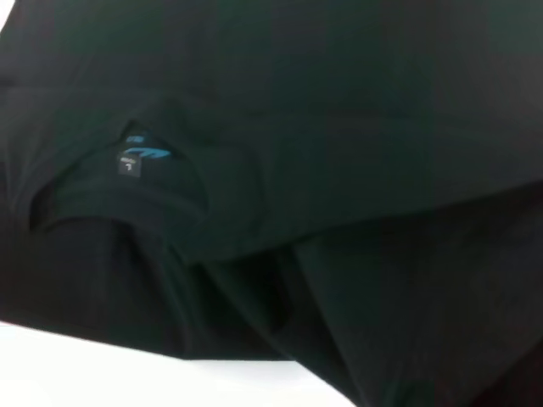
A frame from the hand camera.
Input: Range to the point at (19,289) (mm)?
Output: 349 mm
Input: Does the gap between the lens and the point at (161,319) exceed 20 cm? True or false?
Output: true
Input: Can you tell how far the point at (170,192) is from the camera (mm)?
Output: 335 mm
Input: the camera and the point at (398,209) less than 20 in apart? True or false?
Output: true
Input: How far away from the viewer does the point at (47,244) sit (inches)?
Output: 14.1 in
